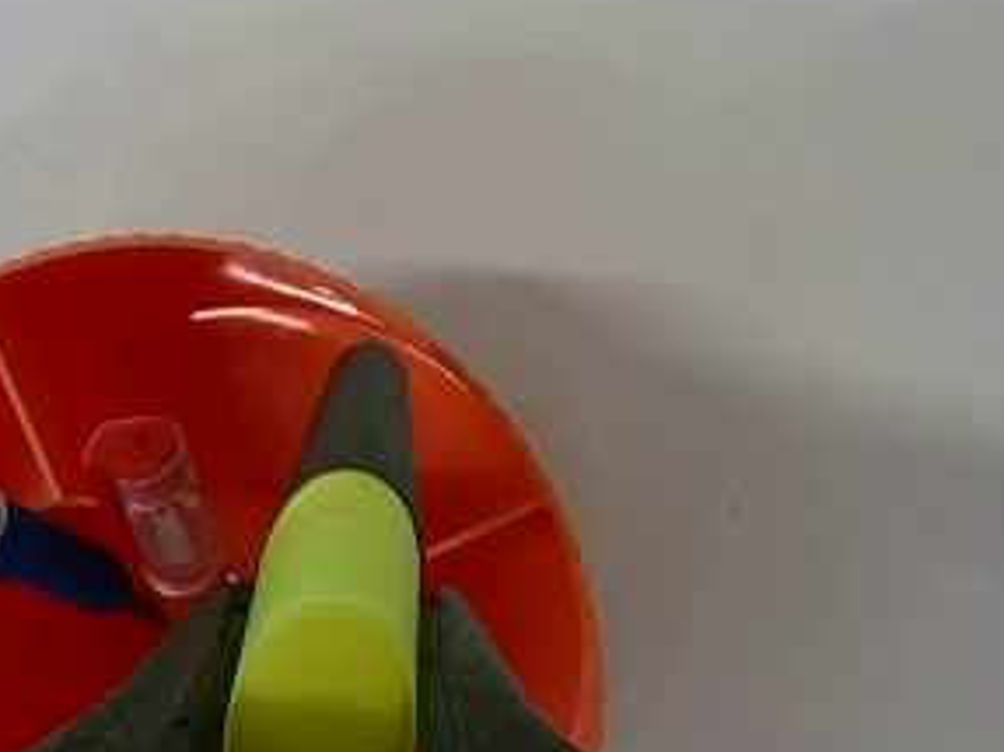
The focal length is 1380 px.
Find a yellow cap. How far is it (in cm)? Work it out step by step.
Location: (323, 722)
Edge pixels: (238, 671), (413, 678)
Apparent span = sqrt((413 - 238)**2 + (678 - 671)**2) = 175 px
True span ~ 1.5 cm
Distance from the camera = focal length * true span / apparent span = 1380 * 1.5 / 175 = 11.8 cm
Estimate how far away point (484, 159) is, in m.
0.31
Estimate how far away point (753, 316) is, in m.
0.30
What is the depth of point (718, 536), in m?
0.30
